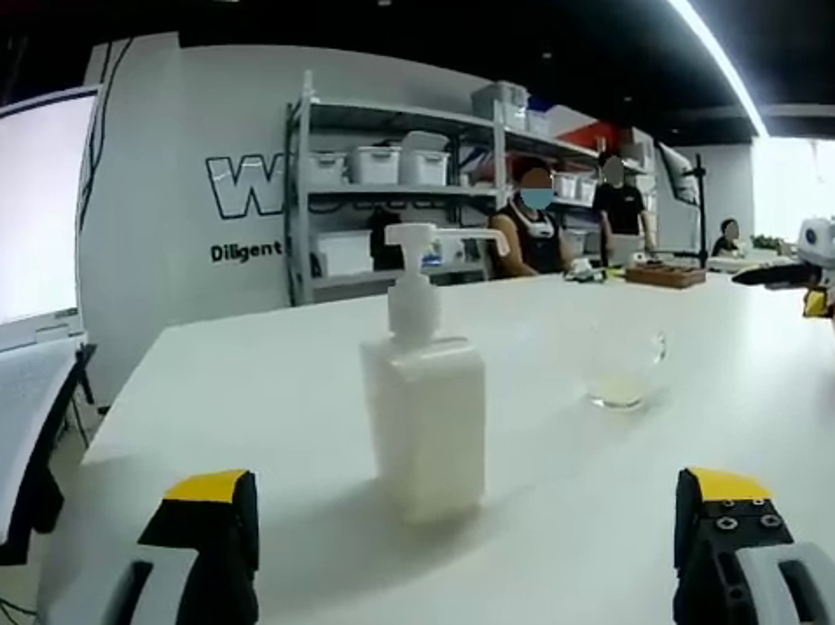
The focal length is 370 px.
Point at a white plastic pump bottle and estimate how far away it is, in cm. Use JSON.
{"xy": [421, 419], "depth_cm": 19.8}
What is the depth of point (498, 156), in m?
2.511
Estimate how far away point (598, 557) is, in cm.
18.5
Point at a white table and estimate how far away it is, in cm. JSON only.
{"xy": [563, 592], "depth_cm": 16.1}
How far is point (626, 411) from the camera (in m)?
0.377
